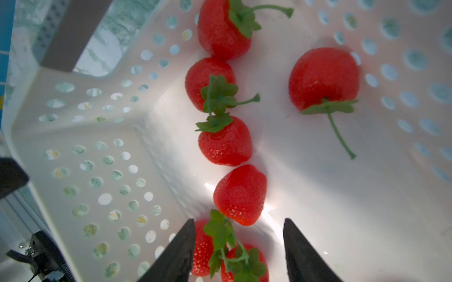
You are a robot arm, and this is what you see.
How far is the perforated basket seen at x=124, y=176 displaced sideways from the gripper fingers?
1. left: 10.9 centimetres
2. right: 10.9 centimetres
1.
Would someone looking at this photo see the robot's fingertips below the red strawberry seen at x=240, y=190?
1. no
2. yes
2.
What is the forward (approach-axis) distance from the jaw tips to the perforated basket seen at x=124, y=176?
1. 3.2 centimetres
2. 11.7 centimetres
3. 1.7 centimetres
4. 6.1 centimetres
4.
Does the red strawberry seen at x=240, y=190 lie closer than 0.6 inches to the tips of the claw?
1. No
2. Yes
1.
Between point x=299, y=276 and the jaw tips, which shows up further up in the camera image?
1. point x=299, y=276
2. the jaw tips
2.
